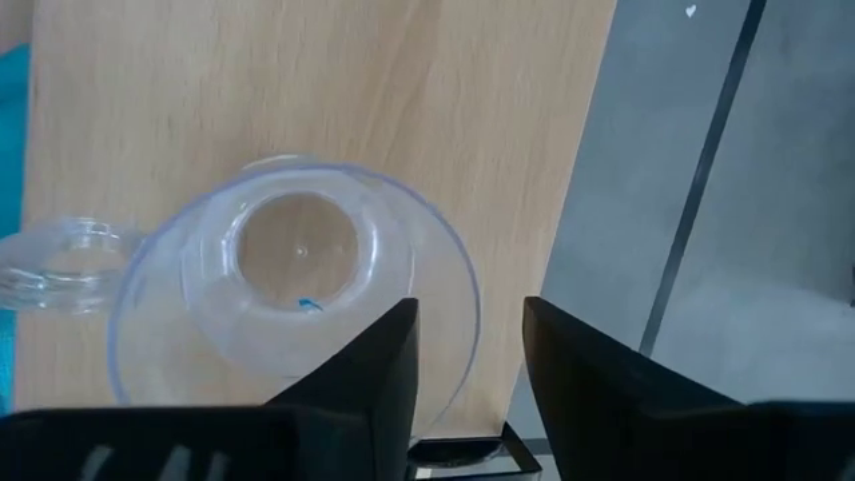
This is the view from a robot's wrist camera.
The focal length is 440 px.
Prompt: What left-right and up-down translation of the end effector aligns it with the blue cloth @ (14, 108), leaving depth alone? Round it. Spell it out.
Response: twenty-three centimetres left, four centimetres up

Prompt: Tell me the distance from the viewpoint to the blue cloth. Round it. Spell it out.
Response: twenty-two centimetres

